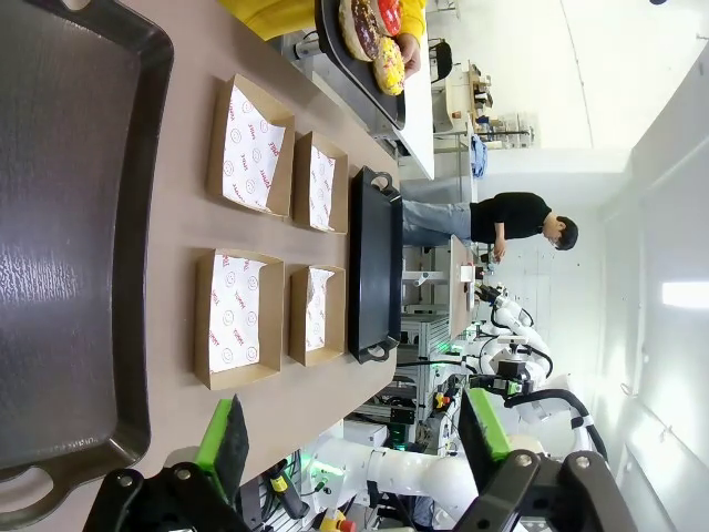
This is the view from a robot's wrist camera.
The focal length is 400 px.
how far pixel [197, 239] from pixel [692, 343]
Report lengths in meters. No need to be exact.
=> 3.4 meters
Which is the far one, pixel [543, 304] or pixel [197, 239]?
=> pixel [543, 304]
Depth to pixel [448, 141], please. Report lengths in meters. No need to be exact.
=> 4.1 meters
